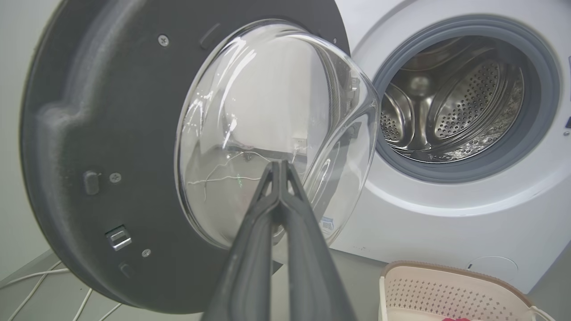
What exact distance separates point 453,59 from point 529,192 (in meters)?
0.458

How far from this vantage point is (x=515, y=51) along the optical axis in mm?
381

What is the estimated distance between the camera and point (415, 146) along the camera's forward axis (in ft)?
2.810

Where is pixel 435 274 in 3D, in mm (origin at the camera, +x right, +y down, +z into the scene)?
(356, 282, 501)

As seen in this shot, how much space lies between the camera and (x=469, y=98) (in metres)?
0.719

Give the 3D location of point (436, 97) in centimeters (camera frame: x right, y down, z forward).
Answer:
(53.7, -20.0, 75.8)

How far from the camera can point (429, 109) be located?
785mm

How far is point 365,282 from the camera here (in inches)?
24.54

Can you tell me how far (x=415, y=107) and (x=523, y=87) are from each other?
39.7 cm

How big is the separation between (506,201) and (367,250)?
358mm

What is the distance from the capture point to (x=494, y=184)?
470 millimetres

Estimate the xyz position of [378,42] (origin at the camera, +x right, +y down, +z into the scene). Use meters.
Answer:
(0.192, -0.227, 0.436)

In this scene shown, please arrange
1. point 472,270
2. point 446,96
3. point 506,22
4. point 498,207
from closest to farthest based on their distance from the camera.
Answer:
1. point 506,22
2. point 498,207
3. point 472,270
4. point 446,96

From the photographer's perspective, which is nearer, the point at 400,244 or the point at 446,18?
the point at 446,18

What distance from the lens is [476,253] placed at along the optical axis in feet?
1.756

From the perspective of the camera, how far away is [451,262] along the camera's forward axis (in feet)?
1.874

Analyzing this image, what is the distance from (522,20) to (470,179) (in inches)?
12.56

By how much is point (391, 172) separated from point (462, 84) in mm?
463

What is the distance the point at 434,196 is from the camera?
52.7 centimetres

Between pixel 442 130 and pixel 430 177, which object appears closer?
pixel 430 177

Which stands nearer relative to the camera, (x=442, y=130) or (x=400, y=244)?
(x=400, y=244)

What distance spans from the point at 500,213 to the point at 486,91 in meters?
0.440

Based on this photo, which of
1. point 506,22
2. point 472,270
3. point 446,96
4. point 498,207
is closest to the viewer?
point 506,22
